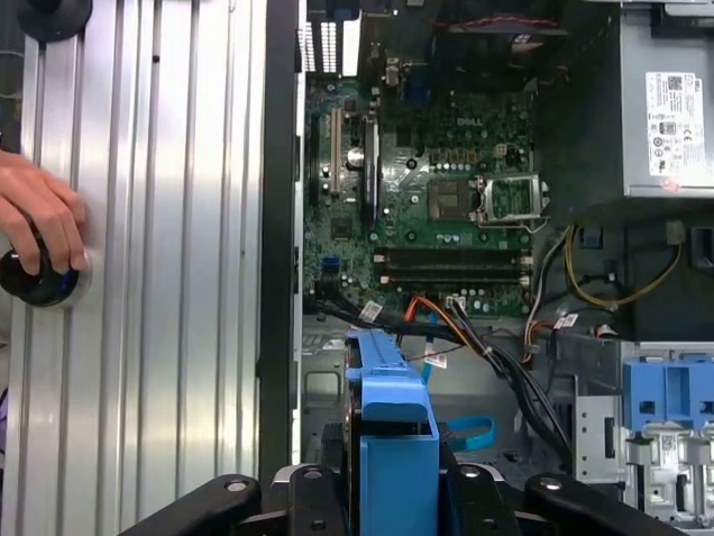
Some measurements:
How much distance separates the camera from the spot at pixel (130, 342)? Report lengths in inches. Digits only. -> 18.0
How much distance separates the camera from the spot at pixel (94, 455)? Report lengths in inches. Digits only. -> 17.7
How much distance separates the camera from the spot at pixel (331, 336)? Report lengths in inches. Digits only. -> 17.8
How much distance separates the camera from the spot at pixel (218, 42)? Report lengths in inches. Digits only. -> 18.9
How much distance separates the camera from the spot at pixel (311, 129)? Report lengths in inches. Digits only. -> 17.9
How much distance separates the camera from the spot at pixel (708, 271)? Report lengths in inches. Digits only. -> 12.8
